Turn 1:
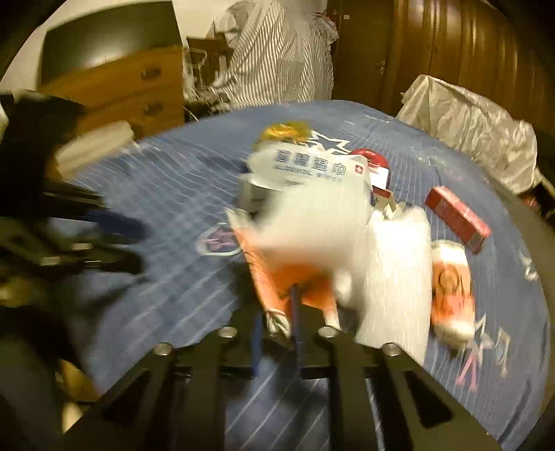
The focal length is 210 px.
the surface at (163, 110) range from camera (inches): 33
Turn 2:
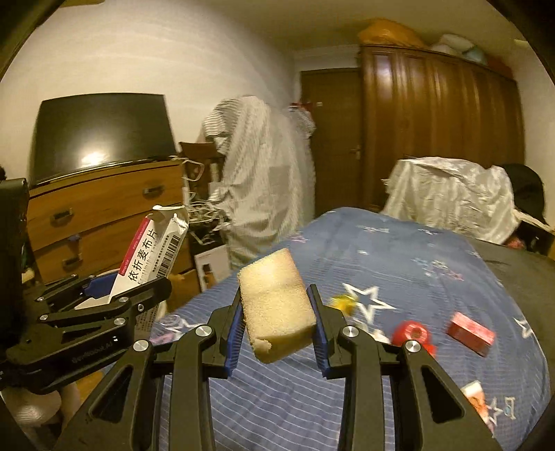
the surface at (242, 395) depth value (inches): 9
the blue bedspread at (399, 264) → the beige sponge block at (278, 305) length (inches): 27
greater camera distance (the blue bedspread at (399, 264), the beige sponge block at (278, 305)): blue bedspread
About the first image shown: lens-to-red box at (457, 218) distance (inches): 9
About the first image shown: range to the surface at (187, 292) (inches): 5
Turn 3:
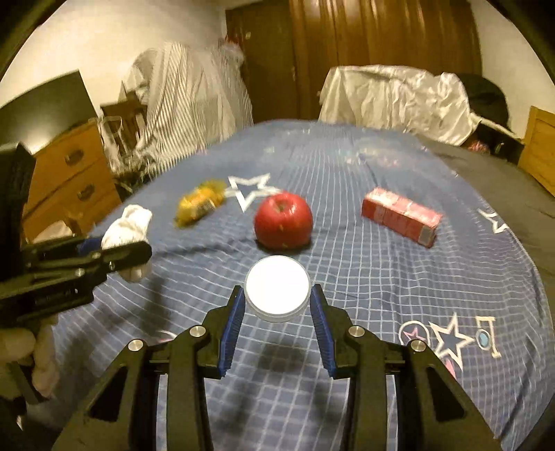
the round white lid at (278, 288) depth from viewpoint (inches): 4
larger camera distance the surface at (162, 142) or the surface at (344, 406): surface at (162, 142)
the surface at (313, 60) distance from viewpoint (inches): 55
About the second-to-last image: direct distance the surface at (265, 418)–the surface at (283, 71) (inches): 117
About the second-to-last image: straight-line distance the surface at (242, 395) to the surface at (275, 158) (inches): 61
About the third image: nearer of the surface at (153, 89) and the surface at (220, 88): surface at (153, 89)
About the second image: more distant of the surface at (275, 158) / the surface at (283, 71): surface at (283, 71)
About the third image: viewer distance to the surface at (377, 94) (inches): 42
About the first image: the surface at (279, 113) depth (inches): 20
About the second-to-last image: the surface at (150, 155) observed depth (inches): 38
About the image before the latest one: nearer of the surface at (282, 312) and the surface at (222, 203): surface at (282, 312)
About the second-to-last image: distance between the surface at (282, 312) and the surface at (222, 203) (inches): 51
